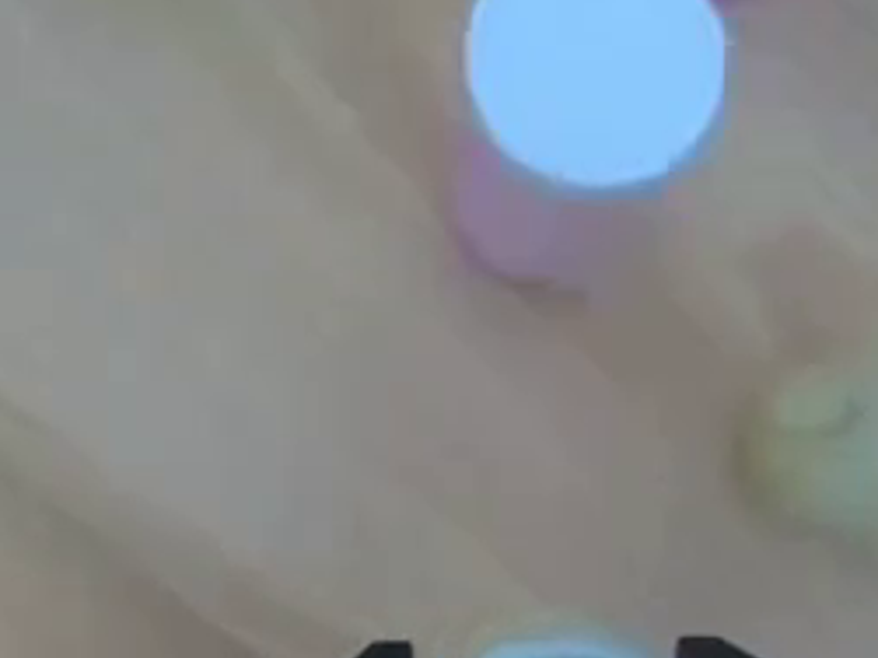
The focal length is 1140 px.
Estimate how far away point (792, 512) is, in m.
0.172
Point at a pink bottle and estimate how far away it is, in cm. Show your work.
Location: (596, 29)
Endpoints: (471, 98), (712, 118)
Size in pixels = sqrt((712 - 471)^2 + (118 - 98)^2) = 242 px
Physical size: about 2.4 cm
Distance = focal length * physical size / size in pixels = 1140 * 2.4 / 242 = 11.3 cm
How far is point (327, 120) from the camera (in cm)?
17.3
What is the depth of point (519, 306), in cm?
17.4
